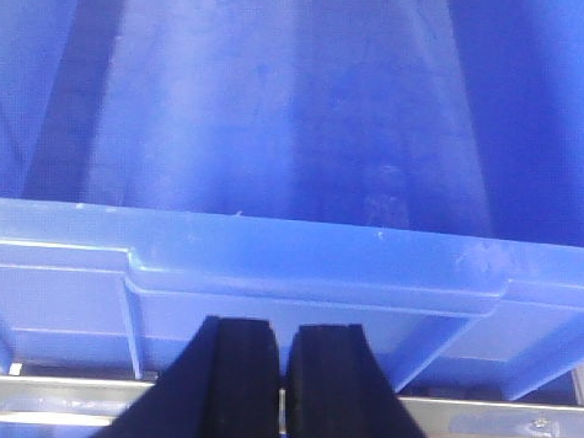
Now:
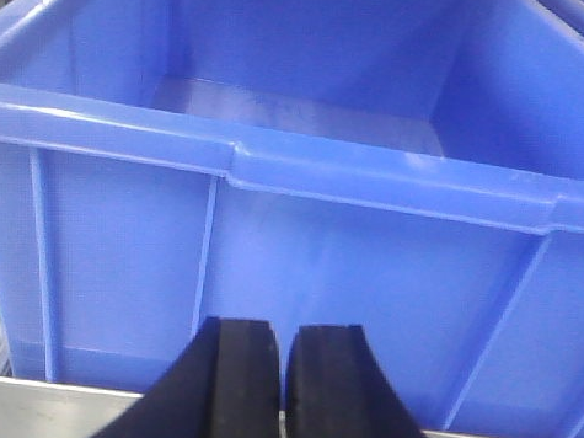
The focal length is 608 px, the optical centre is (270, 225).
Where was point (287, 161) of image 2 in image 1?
[191, 272]
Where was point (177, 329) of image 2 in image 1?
[120, 335]
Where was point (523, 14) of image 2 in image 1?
out of view
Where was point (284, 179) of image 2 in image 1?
[191, 285]
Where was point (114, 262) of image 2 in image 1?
[38, 299]
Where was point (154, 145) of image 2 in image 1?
[37, 255]
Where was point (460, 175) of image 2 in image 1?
[396, 264]
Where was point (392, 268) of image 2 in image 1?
[332, 306]
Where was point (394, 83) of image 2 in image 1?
out of view
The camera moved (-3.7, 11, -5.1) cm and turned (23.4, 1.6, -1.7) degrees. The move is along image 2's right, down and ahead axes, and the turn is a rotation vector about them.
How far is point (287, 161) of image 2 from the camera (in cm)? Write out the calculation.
Same point in image 1: (191, 272)
Lens distortion: small
Without the rotation = (191, 272) rotated by (-23.4, -1.6, 1.7) degrees = (157, 544)
Parallax in y = 544 - 161 = 383 px
Pixels from centre = 544 - 225 = 319 px
Depth = (focal length * move down - pixels from centre * move ahead) / parallax = (608 * 11 - 319 * (-5.1)) / 383 = (6688 - (-1626.9)) / 383 = 8314.9 / 383 = 21.7 cm
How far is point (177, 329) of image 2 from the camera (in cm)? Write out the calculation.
Same point in image 1: (120, 335)
Lens distortion: small
Without the rotation = (120, 335) rotated by (-23.4, -1.6, 1.7) degrees = (65, 626)
Parallax in y = 626 - 329 = 297 px
Pixels from centre = 626 - 225 = 401 px
Depth = (focal length * move down - pixels from centre * move ahead) / parallax = (608 * 11 - 401 * (-5.1)) / 297 = (6688 - (-2045.1)) / 297 = 8733.1 / 297 = 29.4 cm
